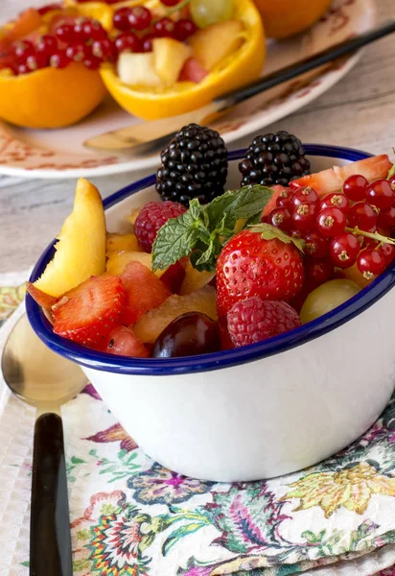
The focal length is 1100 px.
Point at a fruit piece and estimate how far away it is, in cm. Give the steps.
Position in the image: (78, 244)
Edges: (58, 296), (97, 189)
Span in pixels = √((97 - 58)² + (296 - 189)²) = 114 px
Physical span ≈ 3.8 cm
Distance = focal length · physical span / span in pixels = 1100 · 3.8 / 114 = 36.7 cm
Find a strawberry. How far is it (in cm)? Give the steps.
Position in the image: (258, 267)
Edges: (217, 287), (297, 249)
Span in pixels = √((297 - 217)² + (287 - 249)²) = 89 px
Physical span ≈ 2.7 cm
Distance = focal length · physical span / span in pixels = 1100 · 2.7 / 89 = 33.4 cm
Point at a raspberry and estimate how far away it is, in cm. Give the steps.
Position in the image: (260, 320)
Edges: (227, 325), (297, 314)
Span in pixels = √((297 - 227)² + (325 - 314)²) = 71 px
Physical span ≈ 2.0 cm
Distance = focal length · physical span / span in pixels = 1100 · 2.0 / 71 = 31.0 cm
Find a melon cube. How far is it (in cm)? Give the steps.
Position in the image: (174, 311)
Edges: (134, 331), (215, 294)
Span in pixels = √((215 - 134)² + (331 - 294)²) = 89 px
Physical span ≈ 2.8 cm
Distance = focal length · physical span / span in pixels = 1100 · 2.8 / 89 = 34.6 cm
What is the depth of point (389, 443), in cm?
34.4
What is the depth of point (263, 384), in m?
0.321
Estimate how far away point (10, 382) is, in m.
0.420
